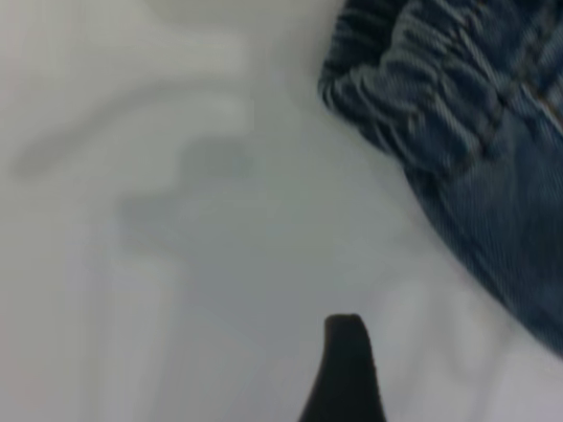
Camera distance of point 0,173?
7.4 inches
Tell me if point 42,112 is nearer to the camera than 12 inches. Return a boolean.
true
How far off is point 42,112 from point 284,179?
2.9 inches
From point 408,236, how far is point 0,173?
4.9 inches
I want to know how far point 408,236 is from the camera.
8.0 inches
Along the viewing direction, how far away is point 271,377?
8.3 inches
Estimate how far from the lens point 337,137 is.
7.9 inches
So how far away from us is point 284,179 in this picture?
7.8 inches
